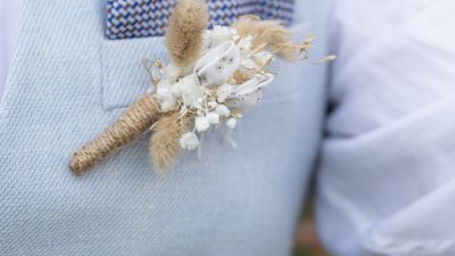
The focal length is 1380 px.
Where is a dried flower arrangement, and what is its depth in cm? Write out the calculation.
Location: (197, 83)
Edge pixels: (74, 172), (276, 22)
Size in the image = sqrt((276 - 74)**2 + (172 - 22)**2) = 252 px
Real size ~ 11.8 cm
Depth = focal length * real size / size in the image = 1380 * 11.8 / 252 = 64.6 cm
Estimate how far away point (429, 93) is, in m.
0.72
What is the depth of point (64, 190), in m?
0.66
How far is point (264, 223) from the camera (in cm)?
72.4
